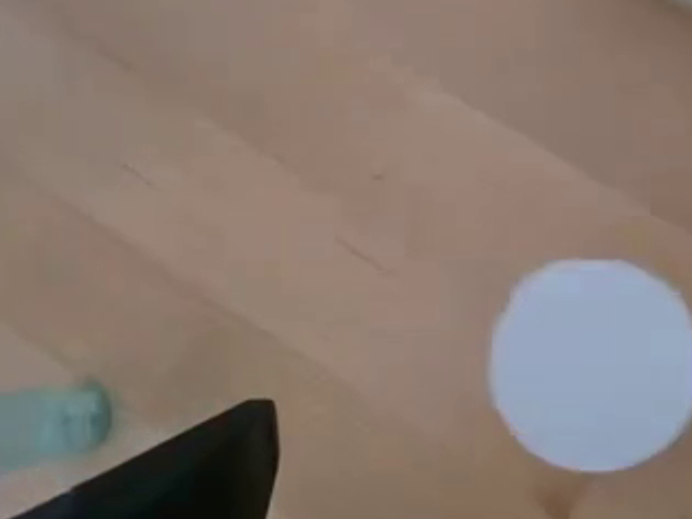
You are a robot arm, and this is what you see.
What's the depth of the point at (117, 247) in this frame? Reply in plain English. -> Somewhere near 251 mm.
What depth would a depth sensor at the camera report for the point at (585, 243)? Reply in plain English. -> That's 206 mm.
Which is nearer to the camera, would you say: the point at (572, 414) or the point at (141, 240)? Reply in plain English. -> The point at (572, 414), it seems.
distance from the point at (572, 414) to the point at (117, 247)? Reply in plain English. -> Straight line: 166 mm.
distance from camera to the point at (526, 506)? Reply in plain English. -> I'd say 205 mm.
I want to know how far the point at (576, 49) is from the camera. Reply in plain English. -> 212 mm from the camera.
